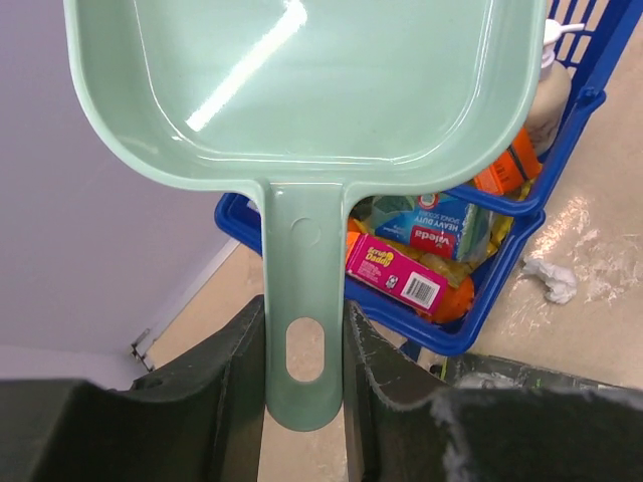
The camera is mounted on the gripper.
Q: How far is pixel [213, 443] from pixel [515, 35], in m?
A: Best guess: 0.134m.
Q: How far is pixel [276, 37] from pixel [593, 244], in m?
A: Best guess: 0.491m.
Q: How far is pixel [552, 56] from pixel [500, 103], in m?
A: Best guess: 0.364m.
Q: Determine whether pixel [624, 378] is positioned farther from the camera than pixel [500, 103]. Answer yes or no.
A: yes
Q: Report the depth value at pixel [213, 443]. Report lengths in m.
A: That's 0.079m.
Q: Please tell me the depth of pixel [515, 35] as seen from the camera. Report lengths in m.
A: About 0.115m from the camera.
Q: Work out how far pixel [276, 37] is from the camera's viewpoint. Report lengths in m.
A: About 0.128m.
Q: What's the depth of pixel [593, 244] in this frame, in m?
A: Pixel [593, 244] sits about 0.474m away.
